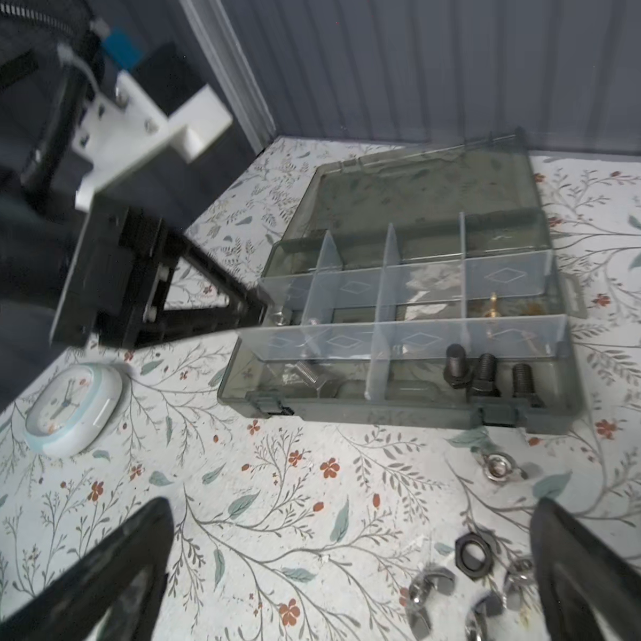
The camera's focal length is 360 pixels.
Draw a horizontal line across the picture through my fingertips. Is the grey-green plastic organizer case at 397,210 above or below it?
The grey-green plastic organizer case at 397,210 appears above the fingertips in the picture.
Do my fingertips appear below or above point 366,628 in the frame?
In the frame, the fingertips are above point 366,628.
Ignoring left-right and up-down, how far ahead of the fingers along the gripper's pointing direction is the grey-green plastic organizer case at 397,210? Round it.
43cm in the pointing direction.
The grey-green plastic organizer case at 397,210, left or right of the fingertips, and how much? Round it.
5cm to the right or so.
